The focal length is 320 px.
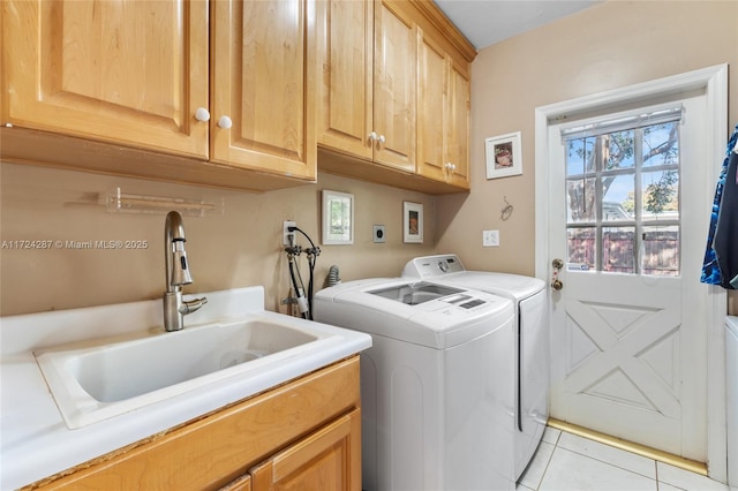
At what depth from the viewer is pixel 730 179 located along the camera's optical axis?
1465 millimetres

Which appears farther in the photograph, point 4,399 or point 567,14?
point 567,14

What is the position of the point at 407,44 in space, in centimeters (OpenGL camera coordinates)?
(20, 104, -168)

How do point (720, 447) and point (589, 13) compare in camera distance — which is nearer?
point (720, 447)

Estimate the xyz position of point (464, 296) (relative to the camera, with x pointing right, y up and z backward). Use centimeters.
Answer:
(41, -22, -140)

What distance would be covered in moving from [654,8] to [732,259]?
1.37 metres

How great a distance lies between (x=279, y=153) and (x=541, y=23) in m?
2.04

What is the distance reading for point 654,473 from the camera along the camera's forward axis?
1.65 metres

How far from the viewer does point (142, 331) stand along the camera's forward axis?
1.03m

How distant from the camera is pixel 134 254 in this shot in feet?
3.45

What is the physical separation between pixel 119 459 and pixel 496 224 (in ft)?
7.26

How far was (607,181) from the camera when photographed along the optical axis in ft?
6.39

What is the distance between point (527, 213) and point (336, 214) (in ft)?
4.21

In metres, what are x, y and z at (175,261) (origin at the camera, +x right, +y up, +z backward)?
(-0.58, -0.05, -0.97)

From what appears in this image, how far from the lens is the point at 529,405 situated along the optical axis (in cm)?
162

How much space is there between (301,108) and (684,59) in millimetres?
2001

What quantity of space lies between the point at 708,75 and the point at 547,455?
212cm

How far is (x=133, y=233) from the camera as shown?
1.05 meters

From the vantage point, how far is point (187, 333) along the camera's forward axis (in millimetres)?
1045

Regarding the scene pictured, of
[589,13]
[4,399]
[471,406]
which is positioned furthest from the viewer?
[589,13]

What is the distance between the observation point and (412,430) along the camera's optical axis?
113 centimetres

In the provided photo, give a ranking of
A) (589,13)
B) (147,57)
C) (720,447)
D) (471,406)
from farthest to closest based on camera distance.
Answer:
1. (589,13)
2. (720,447)
3. (471,406)
4. (147,57)

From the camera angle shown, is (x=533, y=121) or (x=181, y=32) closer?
(x=181, y=32)
